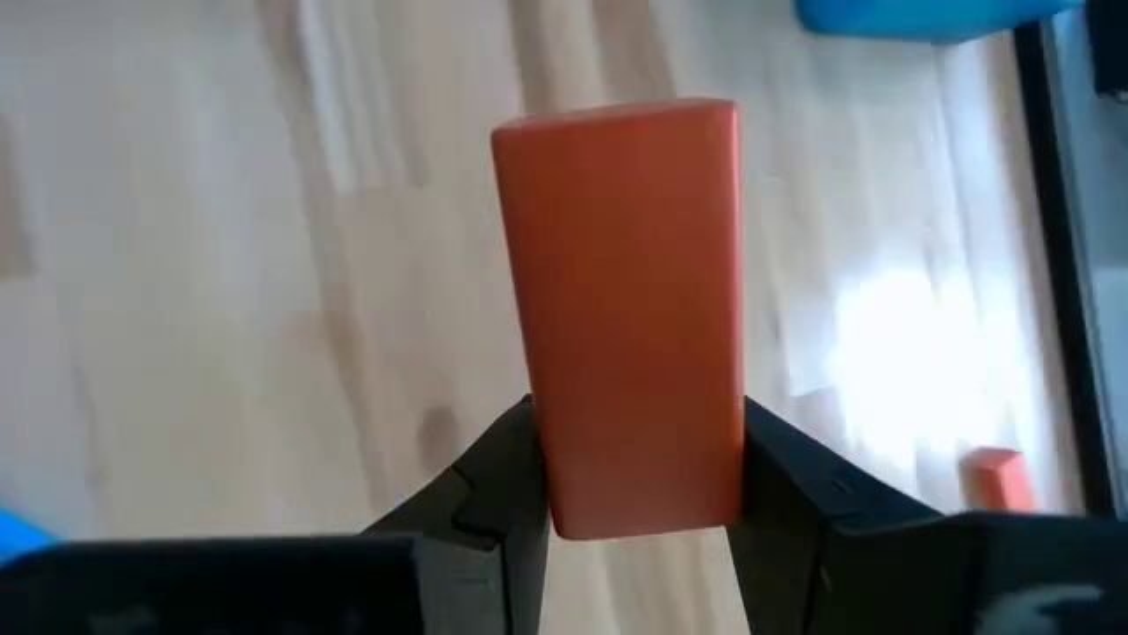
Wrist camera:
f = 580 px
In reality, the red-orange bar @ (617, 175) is 0.03 m wide.
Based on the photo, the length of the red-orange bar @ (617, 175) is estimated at 0.06 m.
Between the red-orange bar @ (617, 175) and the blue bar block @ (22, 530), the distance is 0.22 m.
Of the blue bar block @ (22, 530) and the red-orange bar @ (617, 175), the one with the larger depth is the blue bar block.
